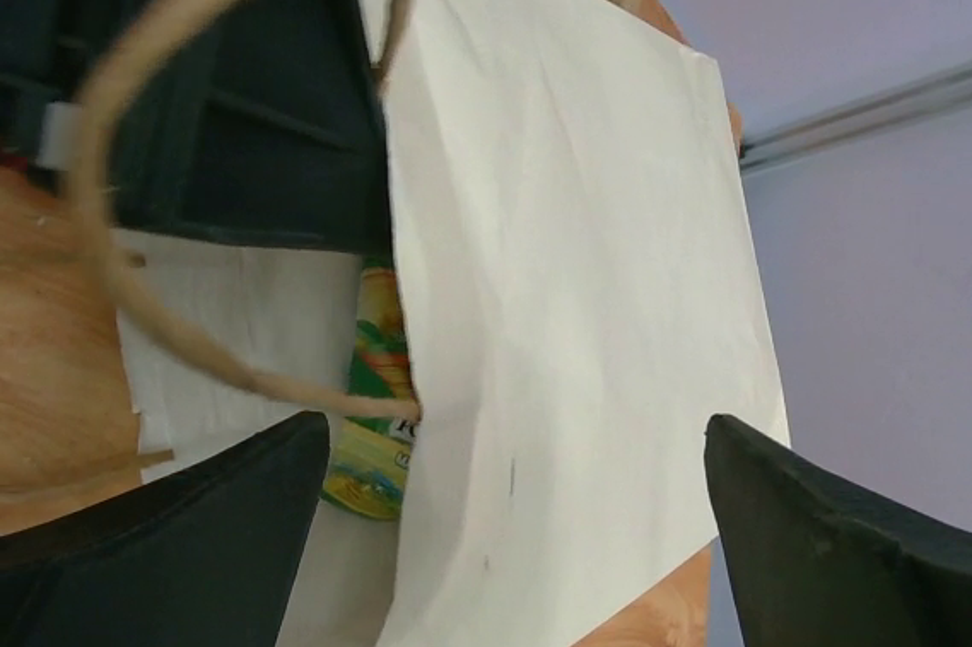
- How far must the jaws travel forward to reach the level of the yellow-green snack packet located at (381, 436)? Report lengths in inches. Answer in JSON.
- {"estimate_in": 2.8}
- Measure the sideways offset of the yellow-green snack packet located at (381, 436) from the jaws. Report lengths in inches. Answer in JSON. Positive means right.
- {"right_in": -2.4}
